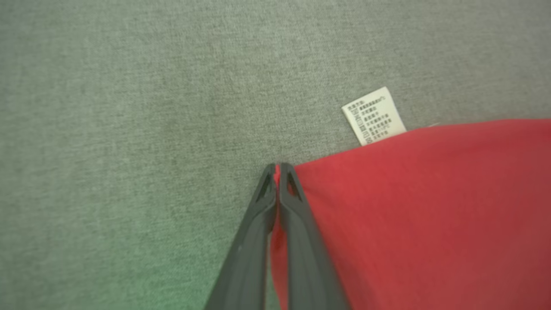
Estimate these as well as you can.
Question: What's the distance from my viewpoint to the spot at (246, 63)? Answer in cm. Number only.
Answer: 9.9

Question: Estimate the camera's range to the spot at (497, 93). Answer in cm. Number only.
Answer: 11.6

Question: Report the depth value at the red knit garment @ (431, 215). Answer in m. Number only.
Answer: 0.098

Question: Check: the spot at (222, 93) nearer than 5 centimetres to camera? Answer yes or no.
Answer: no

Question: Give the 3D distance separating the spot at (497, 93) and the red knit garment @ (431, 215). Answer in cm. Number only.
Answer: 8.9

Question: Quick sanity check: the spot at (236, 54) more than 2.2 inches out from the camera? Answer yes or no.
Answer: yes

